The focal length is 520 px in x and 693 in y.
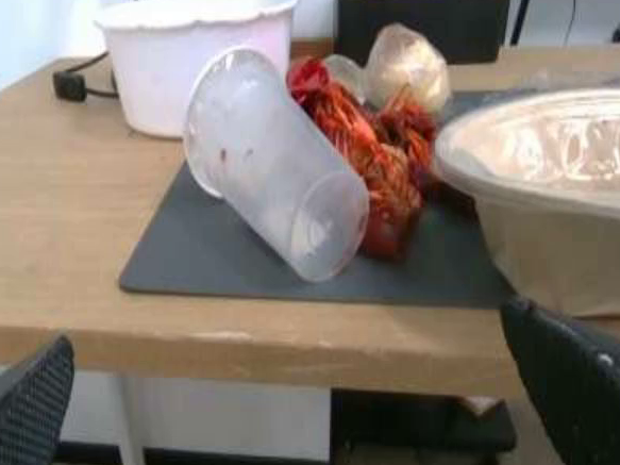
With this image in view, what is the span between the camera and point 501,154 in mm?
324

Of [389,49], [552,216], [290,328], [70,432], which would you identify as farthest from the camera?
[70,432]

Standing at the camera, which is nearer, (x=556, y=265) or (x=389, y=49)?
(x=556, y=265)

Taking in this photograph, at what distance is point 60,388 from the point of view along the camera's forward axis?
103 millimetres

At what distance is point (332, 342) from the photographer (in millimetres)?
273

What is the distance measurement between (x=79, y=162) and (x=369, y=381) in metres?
0.350

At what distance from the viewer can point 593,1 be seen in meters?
2.912

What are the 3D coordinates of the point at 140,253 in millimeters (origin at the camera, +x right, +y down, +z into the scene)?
(-114, 11, 341)

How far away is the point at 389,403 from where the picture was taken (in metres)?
1.281

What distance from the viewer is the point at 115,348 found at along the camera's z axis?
0.276 metres

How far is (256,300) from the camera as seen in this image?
302mm

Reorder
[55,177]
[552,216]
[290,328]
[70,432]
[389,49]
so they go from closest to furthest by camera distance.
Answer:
[552,216] → [290,328] → [55,177] → [389,49] → [70,432]

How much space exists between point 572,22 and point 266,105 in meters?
3.044

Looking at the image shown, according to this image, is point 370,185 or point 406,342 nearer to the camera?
point 406,342

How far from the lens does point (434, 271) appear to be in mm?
330

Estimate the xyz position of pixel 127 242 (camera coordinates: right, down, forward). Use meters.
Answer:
(-0.131, 0.005, 0.360)

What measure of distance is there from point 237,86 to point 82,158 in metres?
0.230

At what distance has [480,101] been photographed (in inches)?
24.34

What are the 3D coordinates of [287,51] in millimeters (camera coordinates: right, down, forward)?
(-24, -140, 553)

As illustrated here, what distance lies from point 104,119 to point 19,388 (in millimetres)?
561

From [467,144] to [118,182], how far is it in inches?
11.50

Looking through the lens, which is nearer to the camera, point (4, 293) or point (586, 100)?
point (4, 293)

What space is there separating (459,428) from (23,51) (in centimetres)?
109.7
